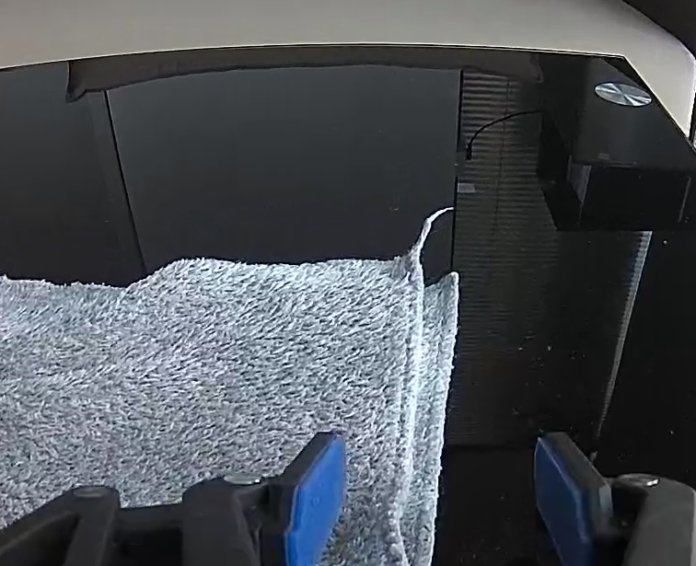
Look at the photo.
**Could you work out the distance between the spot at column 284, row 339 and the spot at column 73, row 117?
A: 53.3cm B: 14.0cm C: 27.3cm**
C

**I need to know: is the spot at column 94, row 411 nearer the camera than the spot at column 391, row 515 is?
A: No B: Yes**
A

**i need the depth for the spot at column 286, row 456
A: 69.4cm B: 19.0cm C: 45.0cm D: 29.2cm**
B

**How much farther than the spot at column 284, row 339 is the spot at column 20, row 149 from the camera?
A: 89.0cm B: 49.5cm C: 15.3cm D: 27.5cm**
C

